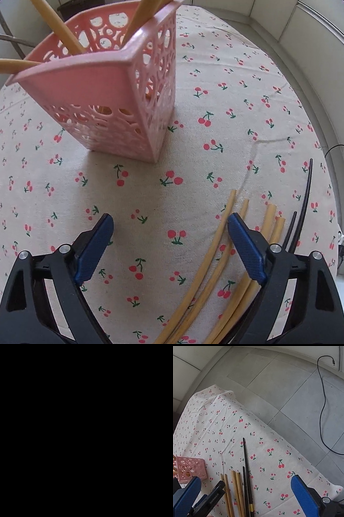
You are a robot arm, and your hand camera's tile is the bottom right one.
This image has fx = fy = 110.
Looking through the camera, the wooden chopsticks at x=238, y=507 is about 22.4 centimeters away.
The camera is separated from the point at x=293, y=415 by 50.6 centimeters.
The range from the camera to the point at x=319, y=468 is 39.4 centimeters.
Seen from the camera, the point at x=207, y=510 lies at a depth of 15.4 centimeters.
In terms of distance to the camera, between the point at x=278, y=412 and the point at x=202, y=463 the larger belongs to the point at x=278, y=412.
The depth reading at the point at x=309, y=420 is 46.4 centimeters.
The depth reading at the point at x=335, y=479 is 34.8 centimeters.
